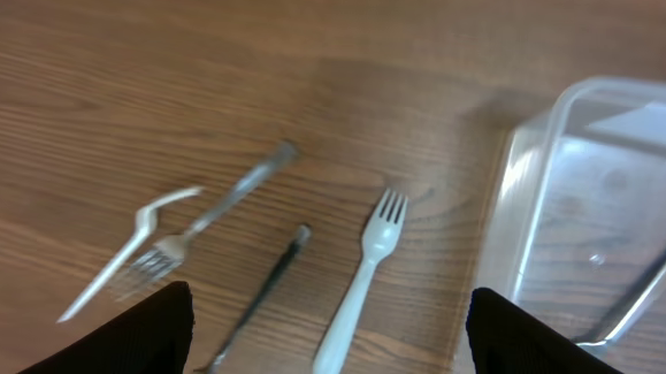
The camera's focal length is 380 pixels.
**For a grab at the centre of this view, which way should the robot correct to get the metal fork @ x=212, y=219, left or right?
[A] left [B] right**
A

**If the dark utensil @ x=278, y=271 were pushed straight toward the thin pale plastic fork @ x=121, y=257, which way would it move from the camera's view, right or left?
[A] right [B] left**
B

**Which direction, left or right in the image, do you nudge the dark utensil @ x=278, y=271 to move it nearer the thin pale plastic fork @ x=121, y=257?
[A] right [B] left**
B

